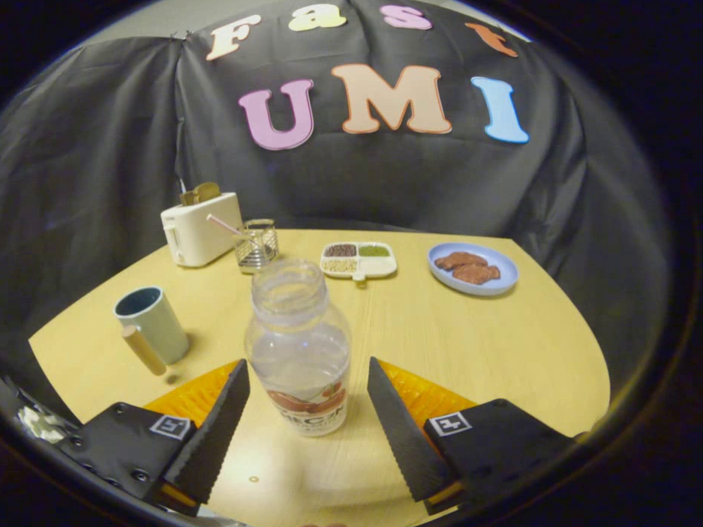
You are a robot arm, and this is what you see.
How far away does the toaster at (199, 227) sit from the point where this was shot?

Roughly 51.3 cm from the viewpoint.

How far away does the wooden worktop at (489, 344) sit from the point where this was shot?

Roughly 29.3 cm from the viewpoint.

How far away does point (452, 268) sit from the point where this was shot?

Roughly 47.8 cm from the viewpoint.

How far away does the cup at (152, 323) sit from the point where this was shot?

Roughly 23.1 cm from the viewpoint.

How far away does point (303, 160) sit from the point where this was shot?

Roughly 75.8 cm from the viewpoint.

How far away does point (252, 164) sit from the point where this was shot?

Roughly 80.8 cm from the viewpoint.

